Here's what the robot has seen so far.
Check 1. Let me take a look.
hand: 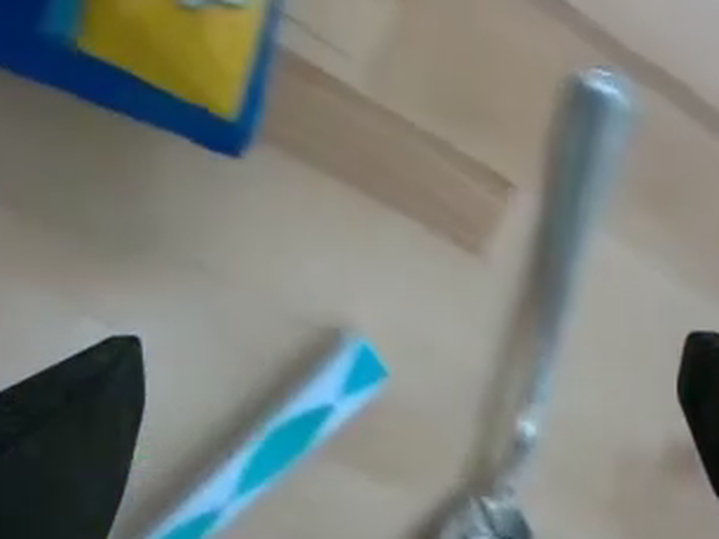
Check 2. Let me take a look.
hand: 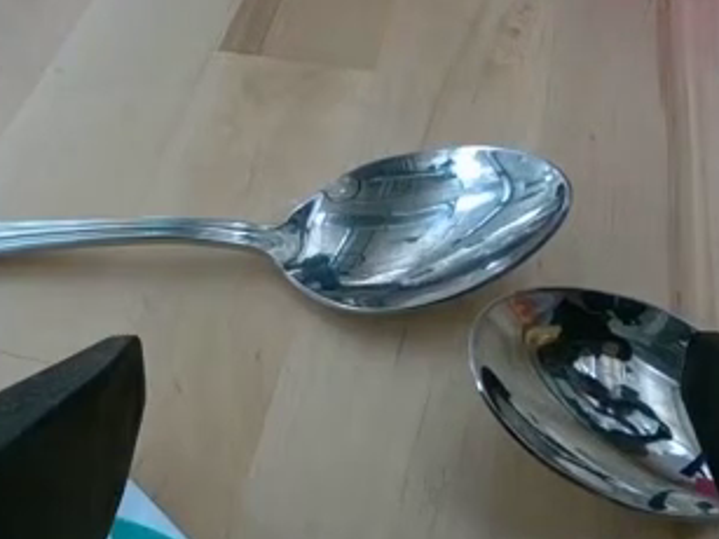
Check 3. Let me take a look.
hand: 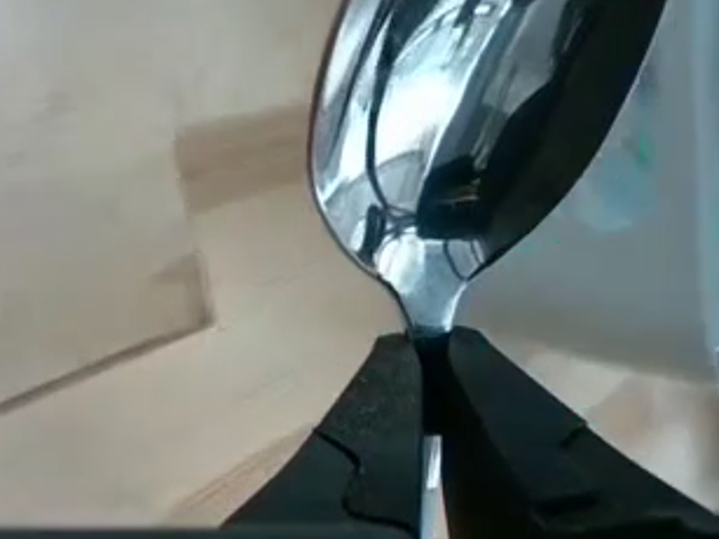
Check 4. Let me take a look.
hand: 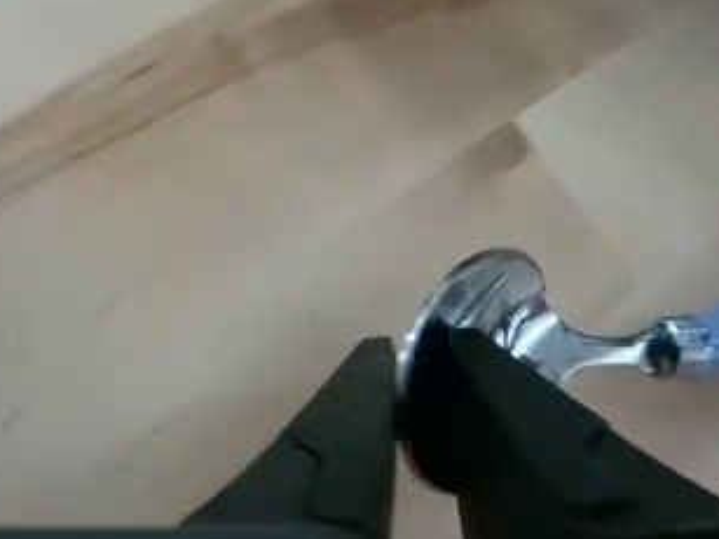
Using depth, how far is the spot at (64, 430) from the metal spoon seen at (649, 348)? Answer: That's roughly 4 inches.
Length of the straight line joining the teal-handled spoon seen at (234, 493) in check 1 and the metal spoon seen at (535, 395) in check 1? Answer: Just about 4 inches.
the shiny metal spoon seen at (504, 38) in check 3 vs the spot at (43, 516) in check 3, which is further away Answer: The spot at (43, 516) in check 3 is the farther one.
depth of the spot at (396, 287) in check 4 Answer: Depth: 5 inches.
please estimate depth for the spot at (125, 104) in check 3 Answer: 6 inches, roughly.
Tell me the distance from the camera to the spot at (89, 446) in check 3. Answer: About 6 inches.
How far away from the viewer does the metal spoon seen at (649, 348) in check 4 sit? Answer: I'd say 6 inches.
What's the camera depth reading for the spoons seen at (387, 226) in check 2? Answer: That's 6 inches.
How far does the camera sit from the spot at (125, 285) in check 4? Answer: About 5 inches.
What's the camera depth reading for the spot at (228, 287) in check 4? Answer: I'd say 5 inches.
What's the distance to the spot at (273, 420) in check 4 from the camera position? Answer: About 5 inches from the camera.
